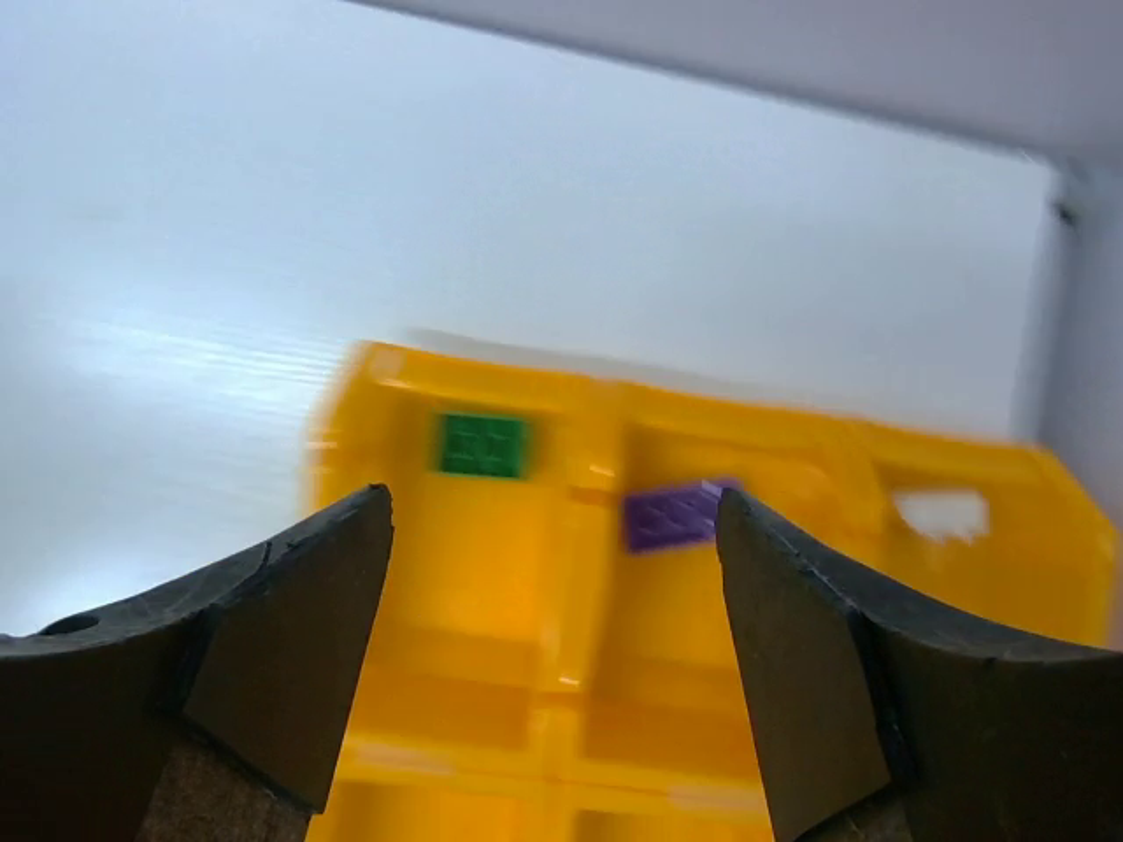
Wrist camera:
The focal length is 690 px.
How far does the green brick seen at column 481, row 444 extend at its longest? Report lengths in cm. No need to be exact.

5cm

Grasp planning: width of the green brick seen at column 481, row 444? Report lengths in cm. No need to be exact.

3cm

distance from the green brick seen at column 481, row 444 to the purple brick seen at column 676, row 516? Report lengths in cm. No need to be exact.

11cm

